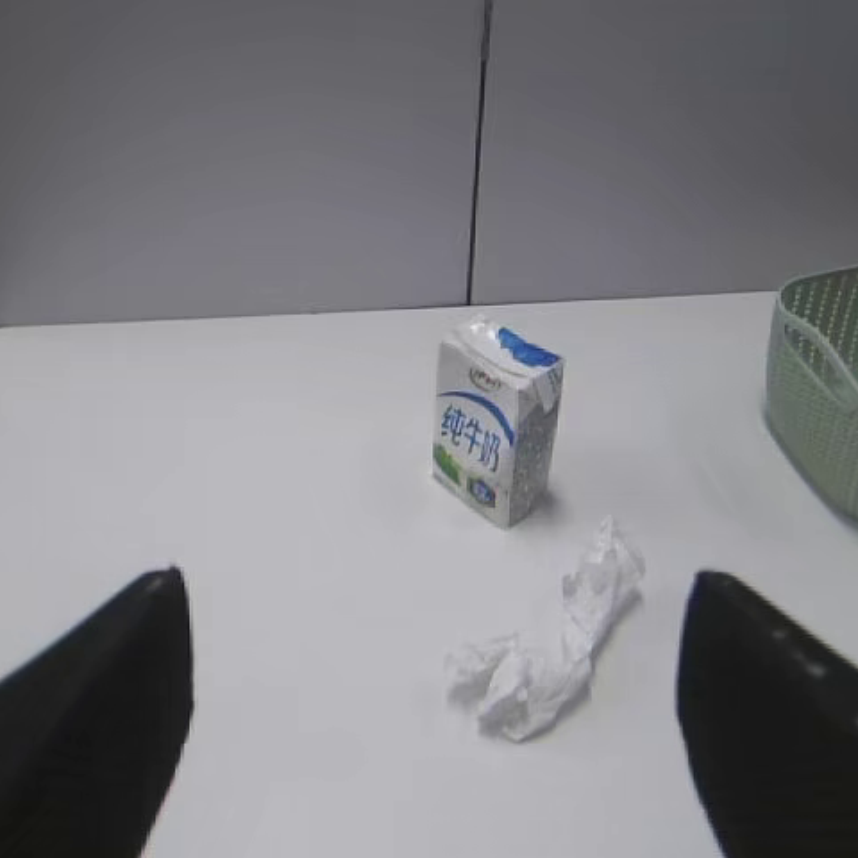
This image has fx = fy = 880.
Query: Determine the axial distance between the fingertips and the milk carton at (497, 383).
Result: 33.1cm.
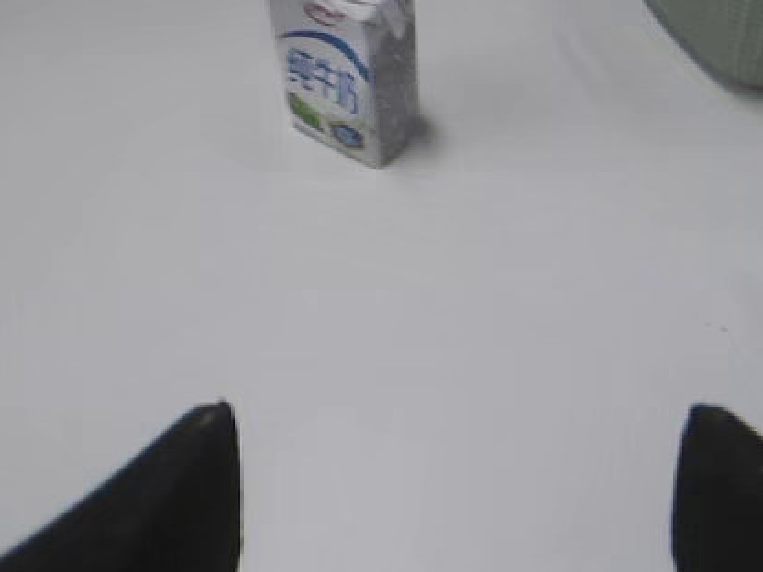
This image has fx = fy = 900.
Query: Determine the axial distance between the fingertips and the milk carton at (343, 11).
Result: 31.2cm.
